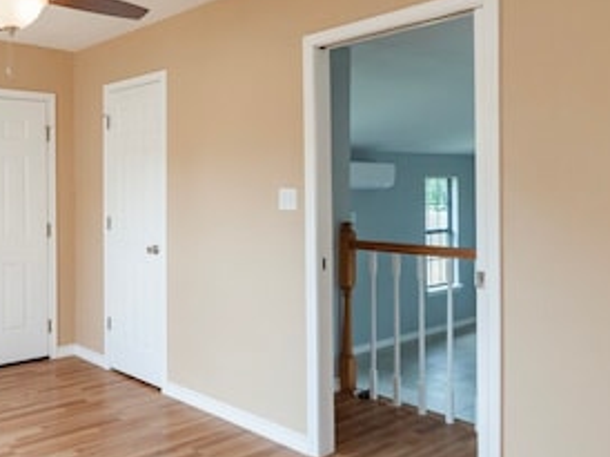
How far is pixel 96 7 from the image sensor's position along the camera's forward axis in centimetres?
235

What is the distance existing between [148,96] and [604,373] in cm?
290

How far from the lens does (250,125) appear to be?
343 centimetres

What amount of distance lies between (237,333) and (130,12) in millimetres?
1936

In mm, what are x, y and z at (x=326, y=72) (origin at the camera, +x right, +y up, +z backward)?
(78, 803, -3197)

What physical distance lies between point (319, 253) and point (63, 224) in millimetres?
2379

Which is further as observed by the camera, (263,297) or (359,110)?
(359,110)

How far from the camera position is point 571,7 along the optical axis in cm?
246

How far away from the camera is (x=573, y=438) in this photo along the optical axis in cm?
257

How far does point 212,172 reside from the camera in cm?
364

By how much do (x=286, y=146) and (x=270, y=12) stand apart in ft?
2.44

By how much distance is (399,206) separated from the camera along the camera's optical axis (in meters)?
7.47

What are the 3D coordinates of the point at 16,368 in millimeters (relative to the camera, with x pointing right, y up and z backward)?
(-2140, -1057, -4211)

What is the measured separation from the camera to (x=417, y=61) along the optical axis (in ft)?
15.7

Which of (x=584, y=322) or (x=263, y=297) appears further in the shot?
(x=263, y=297)

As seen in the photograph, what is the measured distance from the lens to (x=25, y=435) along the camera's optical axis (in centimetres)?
311

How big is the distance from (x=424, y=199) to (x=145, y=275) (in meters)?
4.55

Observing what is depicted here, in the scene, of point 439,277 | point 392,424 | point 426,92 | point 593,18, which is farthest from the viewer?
point 439,277

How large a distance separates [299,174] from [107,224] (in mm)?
1841

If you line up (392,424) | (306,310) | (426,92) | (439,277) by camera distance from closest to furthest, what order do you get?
(306,310) < (392,424) < (426,92) < (439,277)

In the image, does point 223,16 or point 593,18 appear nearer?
point 593,18

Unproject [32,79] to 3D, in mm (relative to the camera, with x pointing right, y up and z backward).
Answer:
(-2076, 1145, -4241)

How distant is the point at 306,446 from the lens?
3282 millimetres
